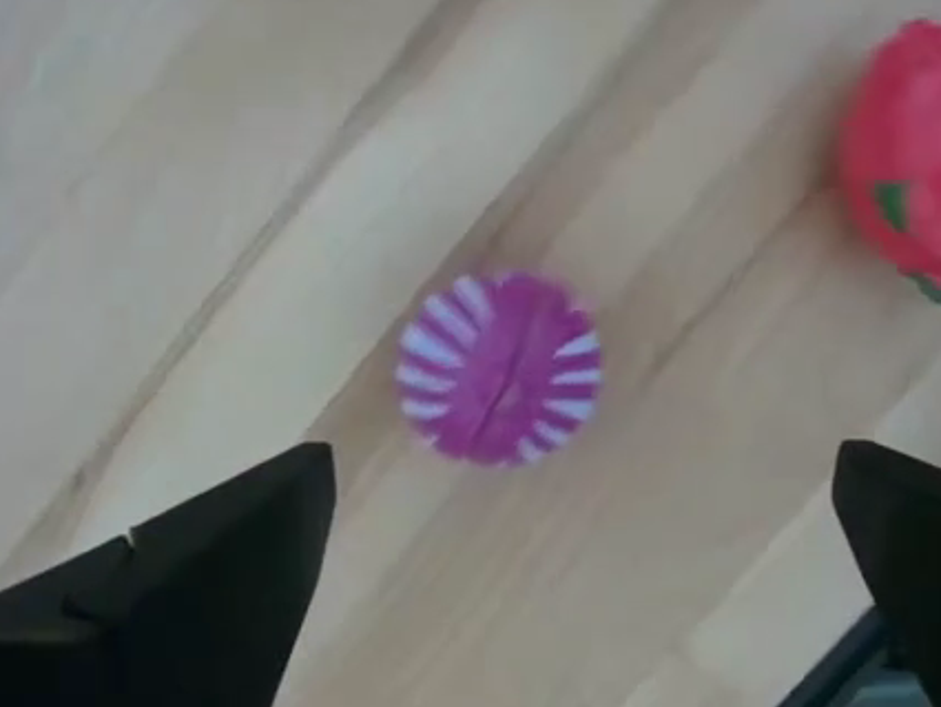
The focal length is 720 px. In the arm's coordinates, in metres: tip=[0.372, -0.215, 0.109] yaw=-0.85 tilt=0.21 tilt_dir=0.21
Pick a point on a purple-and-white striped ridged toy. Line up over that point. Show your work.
Purple-and-white striped ridged toy: pixel (501, 366)
Spot straight below the gripper: (537, 381)
Error right in the picture ~ -0.009 m
Error up in the picture ~ 0.004 m
Picture right, in the arm's axes = (cos(yaw), sin(yaw)) = (cos(-0.85), sin(-0.85)) = (0.660, -0.751)
Picture up, in the arm's axes = (-sin(yaw), cos(yaw)) = (0.751, 0.660)
Move = error right * picture right + error up * picture up = -0.009 * (0.660, -0.751) + 0.004 * (0.751, 0.660) = (-0.003, 0.009) m
Goal = tip + move = (0.372, -0.215) + (-0.003, 0.009) = (0.369, -0.206) m
Distance to move = sqrt((-0.003)**2 + 0.009**2) = 0.009 m
Lined up to begin with (within 0.02 m)? 0.009 < 0.02, so yes
